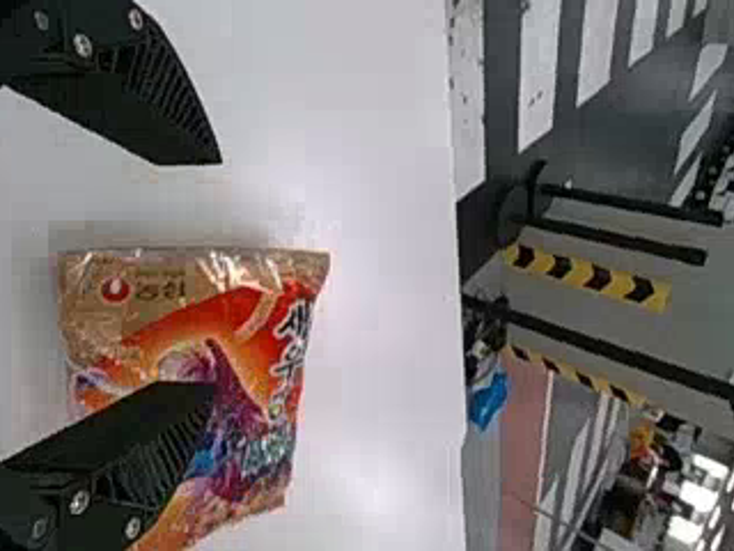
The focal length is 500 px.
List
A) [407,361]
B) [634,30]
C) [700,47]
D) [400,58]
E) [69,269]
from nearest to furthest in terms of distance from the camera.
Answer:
1. [69,269]
2. [400,58]
3. [407,361]
4. [634,30]
5. [700,47]

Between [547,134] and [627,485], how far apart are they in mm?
9495

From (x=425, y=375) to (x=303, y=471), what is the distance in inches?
8.02

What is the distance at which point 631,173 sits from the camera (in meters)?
4.293

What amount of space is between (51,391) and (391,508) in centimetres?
49.8

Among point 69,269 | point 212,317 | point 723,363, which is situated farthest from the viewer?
point 723,363

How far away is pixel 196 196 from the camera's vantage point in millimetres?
316

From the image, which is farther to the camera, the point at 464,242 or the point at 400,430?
the point at 464,242

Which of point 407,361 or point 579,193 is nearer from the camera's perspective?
point 407,361

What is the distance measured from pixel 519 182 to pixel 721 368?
4.047 feet

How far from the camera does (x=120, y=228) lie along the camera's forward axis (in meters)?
0.287

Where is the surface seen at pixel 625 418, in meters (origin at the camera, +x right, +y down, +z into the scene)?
(4.528, 2.519, 8.501)

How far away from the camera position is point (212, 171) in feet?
1.048

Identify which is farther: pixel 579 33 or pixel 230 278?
pixel 579 33

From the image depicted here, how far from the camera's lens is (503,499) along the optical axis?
13.509 feet

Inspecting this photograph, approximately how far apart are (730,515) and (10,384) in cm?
1033.2

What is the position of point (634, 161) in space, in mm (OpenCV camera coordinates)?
(2332, -992, 4216)

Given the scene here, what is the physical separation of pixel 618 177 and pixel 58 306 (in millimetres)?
4401

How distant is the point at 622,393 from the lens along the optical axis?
8.150ft

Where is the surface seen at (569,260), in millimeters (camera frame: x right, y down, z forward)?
(985, -72, 2366)

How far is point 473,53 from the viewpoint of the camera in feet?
6.076

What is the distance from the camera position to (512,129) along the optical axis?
227.2cm

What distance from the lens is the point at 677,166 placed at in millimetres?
6068
